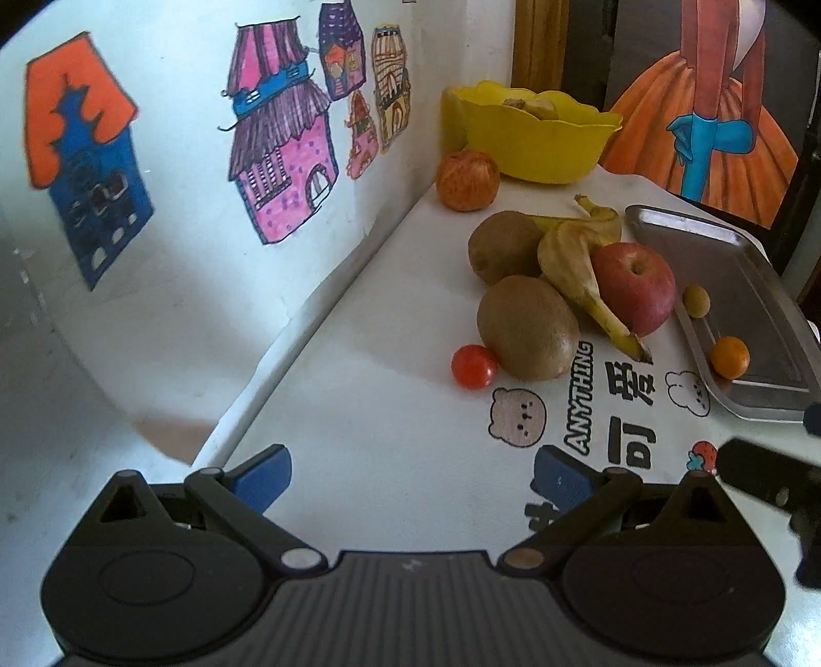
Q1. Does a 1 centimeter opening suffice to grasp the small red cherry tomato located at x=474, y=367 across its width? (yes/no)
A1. No.

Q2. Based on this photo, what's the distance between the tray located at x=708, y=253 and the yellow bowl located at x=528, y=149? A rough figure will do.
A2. Best guess: 24 centimeters.

